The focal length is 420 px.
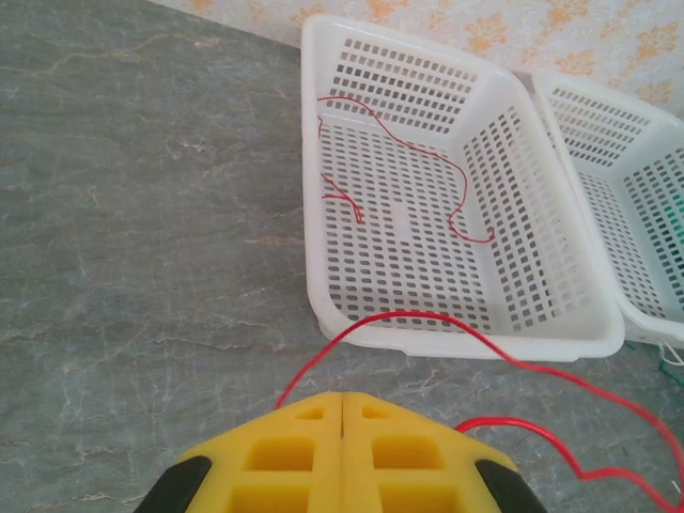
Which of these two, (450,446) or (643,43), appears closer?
(450,446)

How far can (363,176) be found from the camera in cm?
46.4

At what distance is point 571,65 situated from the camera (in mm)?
573

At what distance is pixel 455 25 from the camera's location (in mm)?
528

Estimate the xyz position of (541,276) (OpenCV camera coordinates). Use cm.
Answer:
(19.5, 1.8, 39.9)

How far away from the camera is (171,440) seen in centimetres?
28.8

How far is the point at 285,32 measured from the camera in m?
0.537

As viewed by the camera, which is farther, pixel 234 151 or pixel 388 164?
pixel 388 164

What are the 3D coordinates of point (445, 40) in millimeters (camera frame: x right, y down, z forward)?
(141, -284, 544)

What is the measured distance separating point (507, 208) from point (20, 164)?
0.463 m

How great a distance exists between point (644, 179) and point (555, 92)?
19.7cm

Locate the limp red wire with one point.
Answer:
(428,316)

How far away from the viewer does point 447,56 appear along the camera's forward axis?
1.524 ft

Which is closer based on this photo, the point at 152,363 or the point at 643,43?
the point at 152,363

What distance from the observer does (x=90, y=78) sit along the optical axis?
419mm

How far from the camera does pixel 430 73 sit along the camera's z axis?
0.475m

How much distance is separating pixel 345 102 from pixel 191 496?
482 mm

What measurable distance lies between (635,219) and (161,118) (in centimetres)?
62.7
